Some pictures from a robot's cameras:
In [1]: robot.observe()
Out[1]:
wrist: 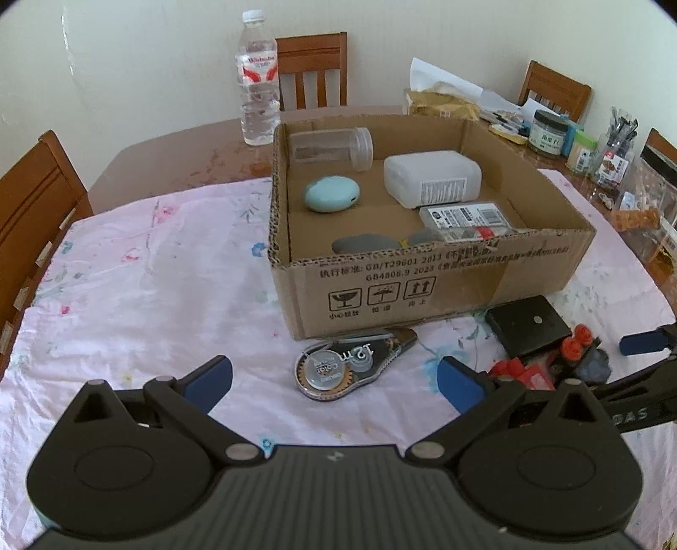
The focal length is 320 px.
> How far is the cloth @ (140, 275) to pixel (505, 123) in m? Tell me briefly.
approx 0.693 m
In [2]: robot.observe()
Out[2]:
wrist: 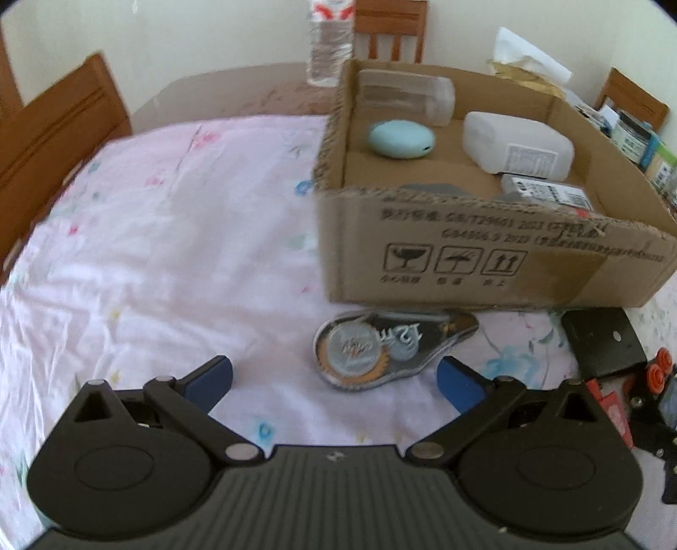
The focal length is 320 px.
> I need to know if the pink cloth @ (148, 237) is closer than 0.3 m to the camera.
Yes
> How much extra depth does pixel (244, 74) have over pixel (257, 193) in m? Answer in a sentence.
Pixel (244, 74) is farther by 0.222 m.
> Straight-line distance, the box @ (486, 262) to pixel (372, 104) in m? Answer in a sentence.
It's about 0.212 m.
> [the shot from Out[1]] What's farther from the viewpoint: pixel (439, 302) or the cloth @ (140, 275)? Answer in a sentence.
The cloth @ (140, 275) is the more distant one.
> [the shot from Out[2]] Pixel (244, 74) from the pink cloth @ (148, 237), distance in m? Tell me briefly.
Just about 0.418 m.
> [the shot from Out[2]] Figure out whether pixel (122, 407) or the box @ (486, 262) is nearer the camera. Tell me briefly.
Going with pixel (122, 407).
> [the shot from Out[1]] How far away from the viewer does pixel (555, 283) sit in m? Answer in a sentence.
I'd estimate 0.227 m.
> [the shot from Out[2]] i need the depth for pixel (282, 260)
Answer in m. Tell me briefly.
Roughly 0.191 m.
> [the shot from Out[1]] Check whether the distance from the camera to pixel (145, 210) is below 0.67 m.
Yes
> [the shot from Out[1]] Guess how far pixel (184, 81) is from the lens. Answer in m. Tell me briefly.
About 0.931 m.
